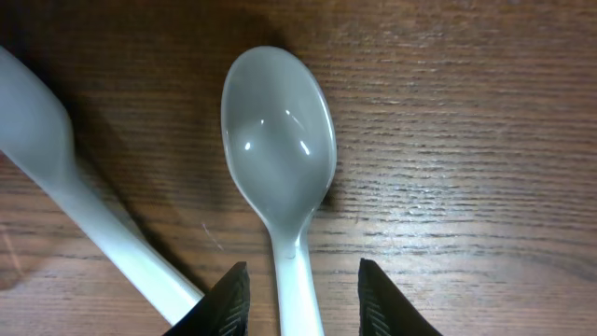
(1) Relative move from jaws to the white spoon at pixel (35, 134) (inches)?
Solution: 3 left, 2 up, 0 forward
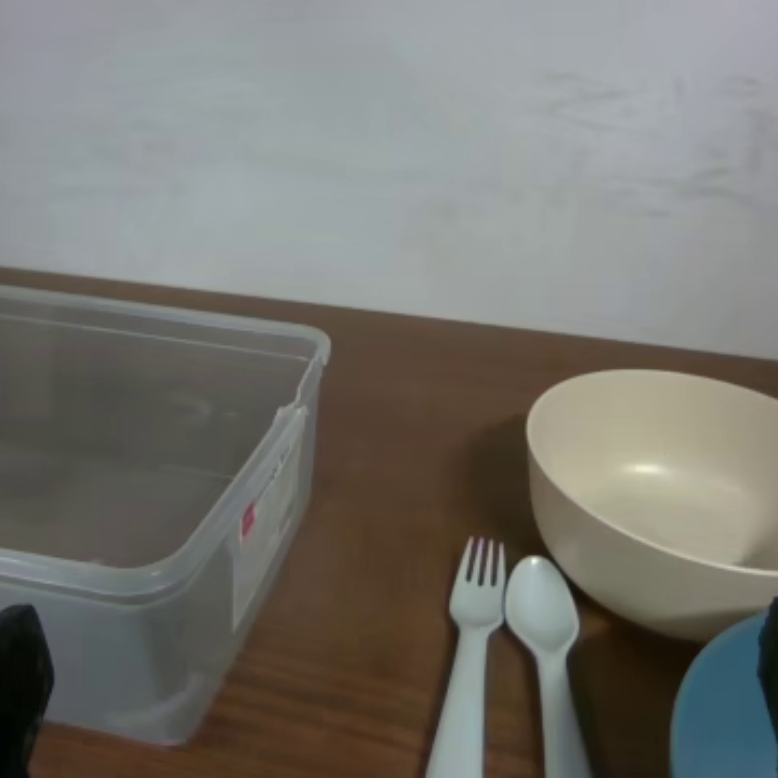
(2) Relative move from jaws to the blue bowl at pixel (722, 731) (inches)?
Solution: 4 right, 5 down, 3 forward
